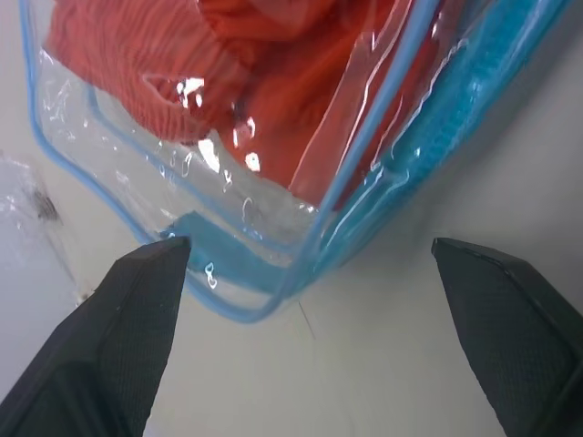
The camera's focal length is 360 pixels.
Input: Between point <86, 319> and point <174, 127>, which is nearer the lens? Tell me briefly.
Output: In the depth comparison of point <174, 127> and point <86, 319>, the closer one is point <86, 319>.
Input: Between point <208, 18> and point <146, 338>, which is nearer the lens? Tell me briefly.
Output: In the depth comparison of point <146, 338> and point <208, 18>, the closer one is point <146, 338>.
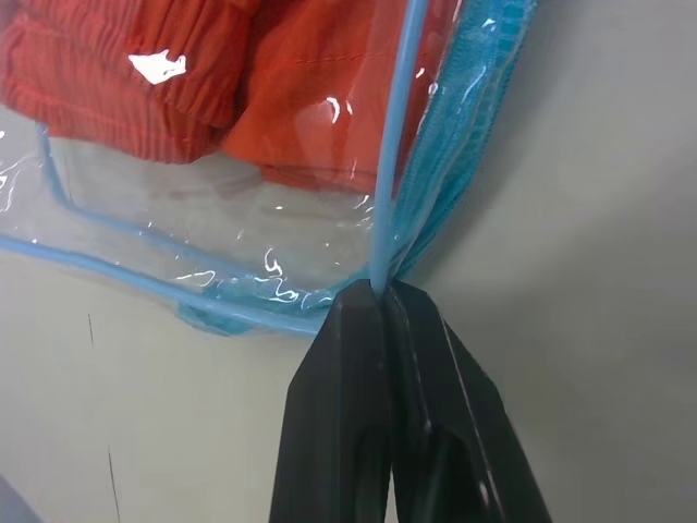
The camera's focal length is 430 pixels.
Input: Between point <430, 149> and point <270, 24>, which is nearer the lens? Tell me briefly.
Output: In the depth comparison of point <270, 24> and point <430, 149>, the closer one is point <430, 149>.
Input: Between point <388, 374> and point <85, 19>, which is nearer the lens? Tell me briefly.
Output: In the depth comparison of point <85, 19> and point <388, 374>, the closer one is point <388, 374>.
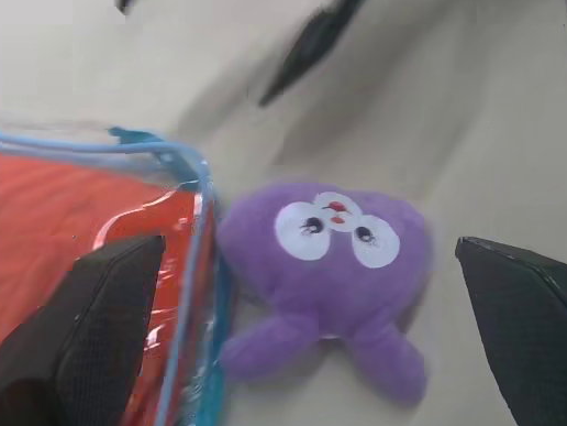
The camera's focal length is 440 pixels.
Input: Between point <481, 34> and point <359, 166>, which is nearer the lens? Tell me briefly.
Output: In the depth comparison of point <359, 166> and point <481, 34>, the closer one is point <359, 166>.
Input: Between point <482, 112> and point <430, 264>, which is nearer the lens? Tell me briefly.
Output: In the depth comparison of point <430, 264> and point <482, 112>, the closer one is point <430, 264>.
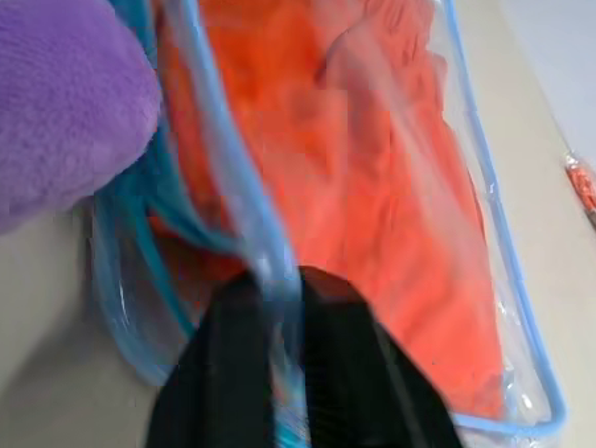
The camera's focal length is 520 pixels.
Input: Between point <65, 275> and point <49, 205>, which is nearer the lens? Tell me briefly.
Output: In the depth comparison of point <49, 205> and point <65, 275>, the closer one is point <49, 205>.
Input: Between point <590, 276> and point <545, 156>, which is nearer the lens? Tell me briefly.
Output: In the depth comparison of point <545, 156> and point <590, 276>, the closer one is point <590, 276>.
